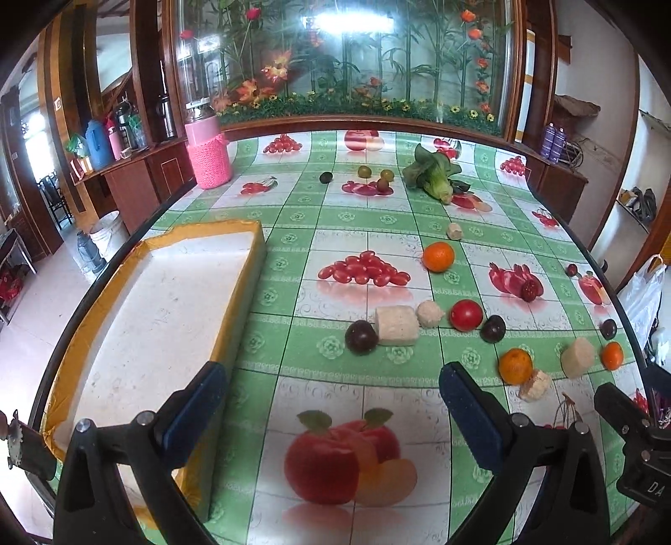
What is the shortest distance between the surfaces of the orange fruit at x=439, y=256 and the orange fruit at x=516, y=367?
11.2 centimeters
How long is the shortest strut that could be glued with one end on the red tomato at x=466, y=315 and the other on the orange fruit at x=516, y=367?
3.9 centimeters
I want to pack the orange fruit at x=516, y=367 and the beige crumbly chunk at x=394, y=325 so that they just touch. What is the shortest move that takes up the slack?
7.8 centimeters
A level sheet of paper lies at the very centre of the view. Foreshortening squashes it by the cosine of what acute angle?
46°
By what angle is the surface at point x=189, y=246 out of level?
82°
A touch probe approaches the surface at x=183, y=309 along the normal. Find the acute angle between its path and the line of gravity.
1°
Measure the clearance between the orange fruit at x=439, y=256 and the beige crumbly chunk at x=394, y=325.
7.9 centimeters
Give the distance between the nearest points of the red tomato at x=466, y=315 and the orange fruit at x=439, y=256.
5.3 centimeters
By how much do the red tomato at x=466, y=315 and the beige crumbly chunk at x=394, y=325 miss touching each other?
4.1 centimeters
